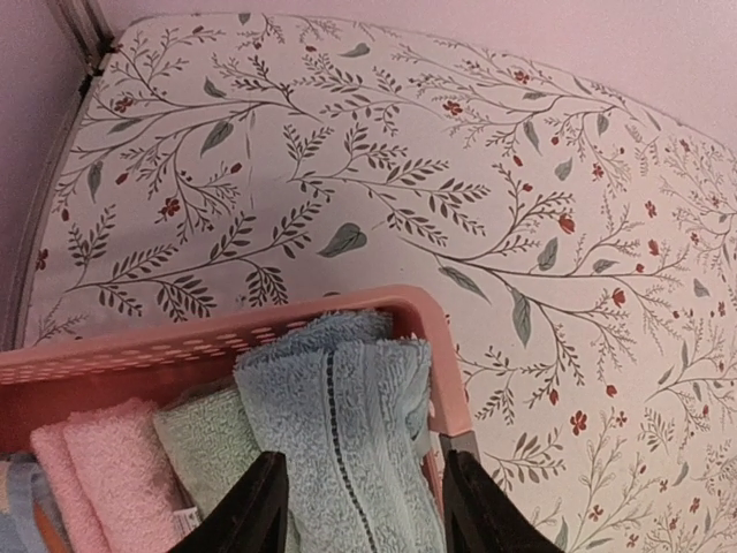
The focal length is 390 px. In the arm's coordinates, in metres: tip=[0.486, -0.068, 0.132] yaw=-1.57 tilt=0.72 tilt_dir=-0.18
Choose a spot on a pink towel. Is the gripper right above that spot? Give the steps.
Pink towel: at (119, 457)
Spot straight below the gripper: (348, 442)
Error right in the picture ≈ -0.106 m
Error up in the picture ≈ -0.021 m
Picture right, in the arm's axes = (cos(yaw), sin(yaw)) = (cos(-1.57), sin(-1.57)) = (0.001, -1.000)
Picture up, in the arm's axes = (-sin(yaw), cos(yaw)) = (1.000, 0.001)
Move = error right * picture right + error up * picture up = -0.106 * (0.001, -1.000) + (-0.021) * (1.000, 0.001) = (-0.021, 0.106) m
New position = tip + move = (0.486, -0.068) + (-0.021, 0.106) = (0.465, 0.038) m
Distance to move = sqrt((-0.021)^2 + 0.106^2) = 0.108 m
Lined up (within 0.02 m)? 0.108 >= 0.02, so no
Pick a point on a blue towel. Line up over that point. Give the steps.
Blue towel: at (336, 406)
Spot straight below the gripper: (348, 442)
Error right in the picture ≈ -0.004 m
Error up in the picture ≈ 0.014 m
Picture right, in the arm's axes = (cos(yaw), sin(yaw)) = (cos(-1.57), sin(-1.57)) = (0.001, -1.000)
Picture up, in the arm's axes = (-sin(yaw), cos(yaw)) = (1.000, 0.001)
Move = error right * picture right + error up * picture up = -0.004 * (0.001, -1.000) + 0.014 * (1.000, 0.001) = (0.014, 0.004) m
New position = tip + move = (0.486, -0.068) + (0.014, 0.004) = (0.500, -0.064) m
Distance to move = sqrt(0.014^2 + 0.004^2) = 0.015 m
Lined up before moving (within 0.02 m)? 0.015 < 0.02, so yes
